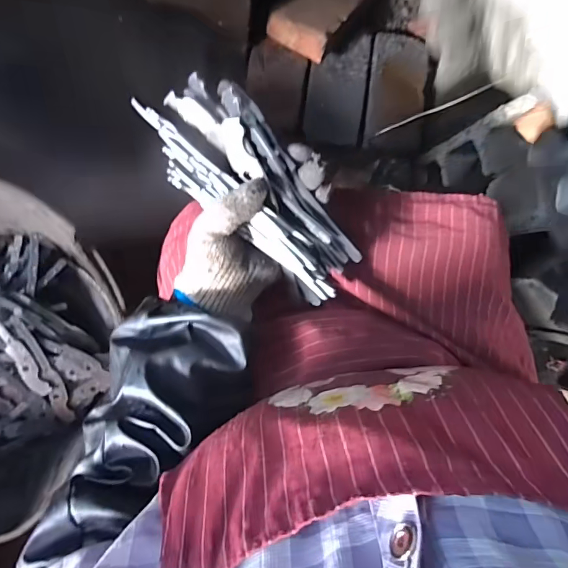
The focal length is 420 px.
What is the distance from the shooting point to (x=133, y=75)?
832 mm

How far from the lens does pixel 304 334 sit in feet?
1.250

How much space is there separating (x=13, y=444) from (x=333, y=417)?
22.64 inches

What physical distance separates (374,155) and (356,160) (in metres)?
0.040

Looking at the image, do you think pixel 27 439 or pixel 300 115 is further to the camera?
pixel 300 115

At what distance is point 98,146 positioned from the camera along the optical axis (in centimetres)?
103.1

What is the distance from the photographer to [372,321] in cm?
38.8

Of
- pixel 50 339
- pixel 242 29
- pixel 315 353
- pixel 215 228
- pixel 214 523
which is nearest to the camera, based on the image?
pixel 214 523

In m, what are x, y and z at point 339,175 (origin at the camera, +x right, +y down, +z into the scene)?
(0.112, -0.220, 0.839)

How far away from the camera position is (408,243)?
40.5 cm

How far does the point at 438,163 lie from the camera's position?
2.503 ft

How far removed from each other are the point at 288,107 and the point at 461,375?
67.9 cm

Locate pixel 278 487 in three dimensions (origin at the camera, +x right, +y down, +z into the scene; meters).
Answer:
(-0.003, 0.105, 0.214)

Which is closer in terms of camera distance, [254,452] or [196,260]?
[254,452]

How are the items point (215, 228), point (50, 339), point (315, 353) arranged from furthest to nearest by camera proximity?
1. point (50, 339)
2. point (315, 353)
3. point (215, 228)

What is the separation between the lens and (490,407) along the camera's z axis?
0.236 meters

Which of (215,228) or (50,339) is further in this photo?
(50,339)

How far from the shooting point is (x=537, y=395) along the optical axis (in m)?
0.246

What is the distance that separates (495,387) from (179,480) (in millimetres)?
196

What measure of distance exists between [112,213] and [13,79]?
1.133 feet

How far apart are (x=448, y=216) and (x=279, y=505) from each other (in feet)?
1.027

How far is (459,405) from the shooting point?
238mm

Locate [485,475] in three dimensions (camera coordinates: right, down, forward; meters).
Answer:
(0.093, 0.088, 0.191)
